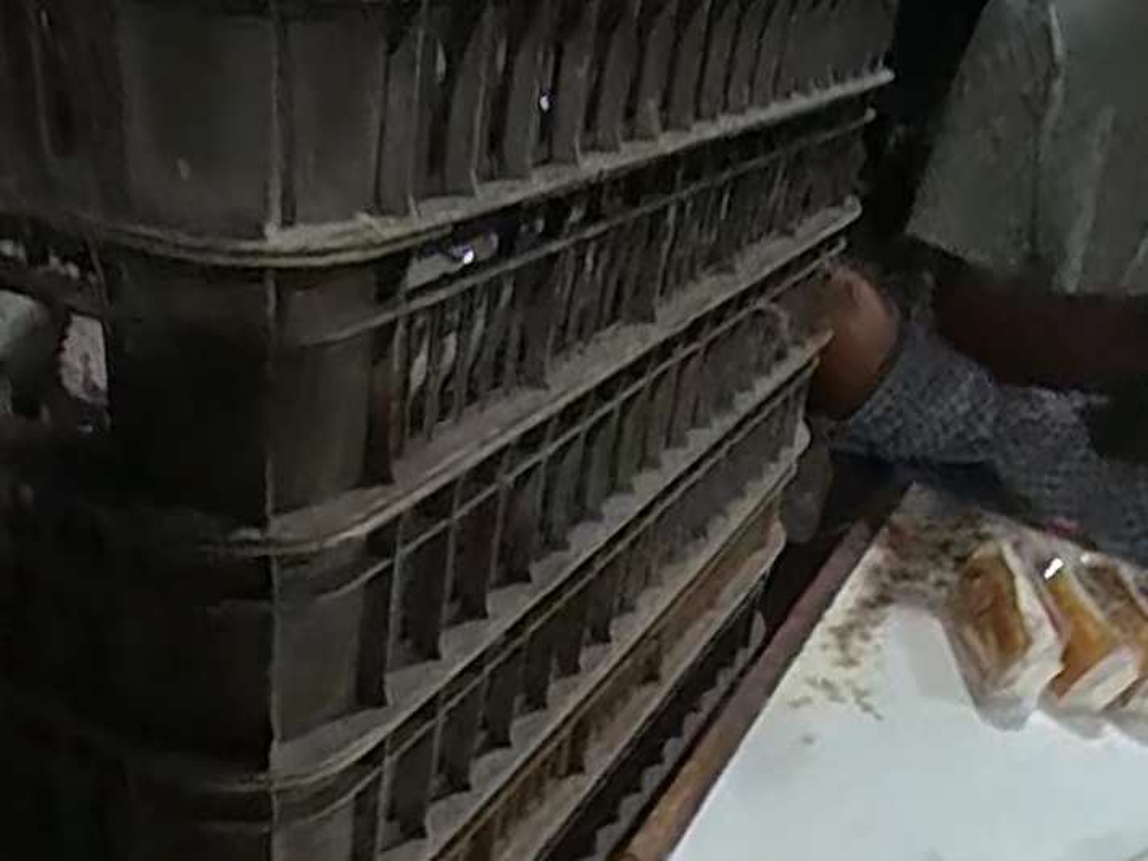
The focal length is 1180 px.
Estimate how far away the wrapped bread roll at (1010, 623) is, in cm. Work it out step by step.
Endpoints: (964, 561), (1035, 707)
True span: about 12.1 cm
Span in pixels = sqrt((1035 - 964)^2 + (707 - 561)^2) = 162 px
Depth = focal length * true span / span in pixels = 1180 * 12.1 / 162 = 88.1 cm
